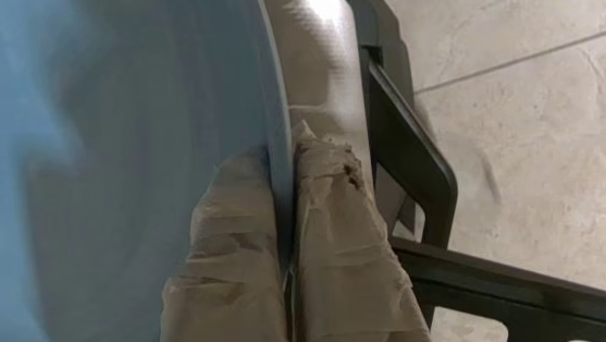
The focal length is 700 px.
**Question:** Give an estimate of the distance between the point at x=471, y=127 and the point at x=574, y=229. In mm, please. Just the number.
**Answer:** 139

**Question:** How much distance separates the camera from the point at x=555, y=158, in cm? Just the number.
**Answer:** 66.3

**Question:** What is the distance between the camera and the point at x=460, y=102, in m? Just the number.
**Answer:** 0.659

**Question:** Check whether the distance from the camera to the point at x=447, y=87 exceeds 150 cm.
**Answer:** No.

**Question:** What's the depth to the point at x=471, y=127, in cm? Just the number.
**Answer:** 66.6

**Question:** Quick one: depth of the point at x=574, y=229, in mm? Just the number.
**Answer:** 686

